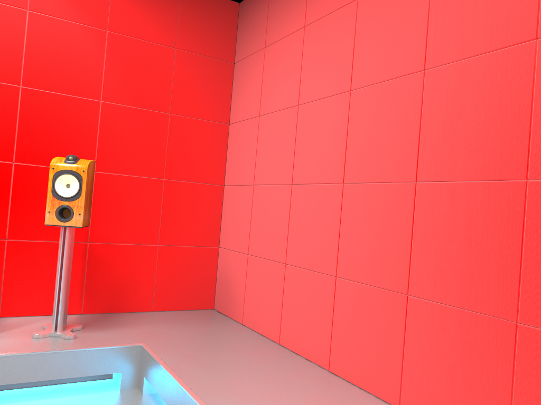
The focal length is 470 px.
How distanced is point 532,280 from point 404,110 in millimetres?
937

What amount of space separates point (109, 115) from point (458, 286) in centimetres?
257

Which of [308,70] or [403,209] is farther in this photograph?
[308,70]

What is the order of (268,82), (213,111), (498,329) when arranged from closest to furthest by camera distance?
(498,329)
(268,82)
(213,111)

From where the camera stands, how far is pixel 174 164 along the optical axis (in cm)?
357

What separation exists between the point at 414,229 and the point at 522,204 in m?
0.49

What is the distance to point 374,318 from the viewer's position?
2.22m

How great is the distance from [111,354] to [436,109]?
82.8 inches

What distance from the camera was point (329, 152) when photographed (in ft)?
8.62

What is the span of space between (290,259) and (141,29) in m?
2.01

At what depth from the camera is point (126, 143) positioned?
338cm

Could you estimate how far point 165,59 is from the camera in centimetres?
352

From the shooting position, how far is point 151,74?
11.4 feet

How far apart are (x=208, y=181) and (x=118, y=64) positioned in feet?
3.55

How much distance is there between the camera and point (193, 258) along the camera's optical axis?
12.0 ft

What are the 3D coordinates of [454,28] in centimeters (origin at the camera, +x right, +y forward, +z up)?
(77, 196, 73)

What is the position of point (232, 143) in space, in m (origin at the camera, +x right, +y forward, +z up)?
(-0.30, 3.72, 0.47)

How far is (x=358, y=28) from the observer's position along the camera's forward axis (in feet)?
8.19

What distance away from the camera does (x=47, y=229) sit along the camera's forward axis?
313 cm

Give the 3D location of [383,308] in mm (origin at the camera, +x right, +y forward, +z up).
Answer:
(526, 2174, -494)

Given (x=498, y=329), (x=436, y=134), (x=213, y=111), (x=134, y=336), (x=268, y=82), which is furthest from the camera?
(x=213, y=111)

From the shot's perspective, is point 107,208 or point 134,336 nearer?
point 134,336

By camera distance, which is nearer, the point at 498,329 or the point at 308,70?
the point at 498,329
